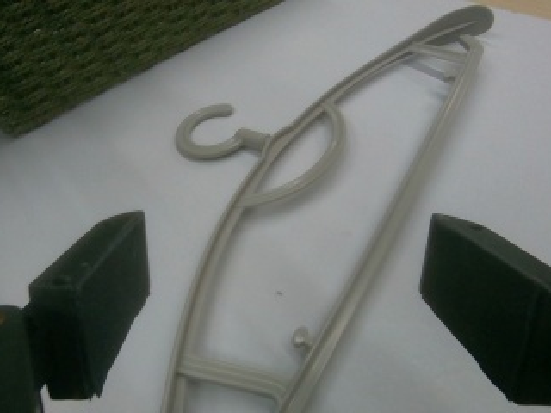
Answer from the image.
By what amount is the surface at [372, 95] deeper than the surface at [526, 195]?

About 0.074 m.

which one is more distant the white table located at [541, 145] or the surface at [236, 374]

The white table located at [541, 145].

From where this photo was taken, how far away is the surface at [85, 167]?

About 0.284 m.

